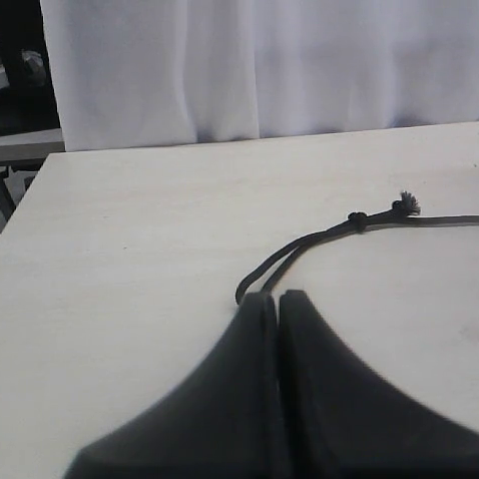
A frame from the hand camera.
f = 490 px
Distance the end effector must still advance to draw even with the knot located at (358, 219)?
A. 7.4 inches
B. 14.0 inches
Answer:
B
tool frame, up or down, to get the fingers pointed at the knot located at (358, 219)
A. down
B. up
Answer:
A
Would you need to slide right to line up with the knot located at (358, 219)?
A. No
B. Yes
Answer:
B
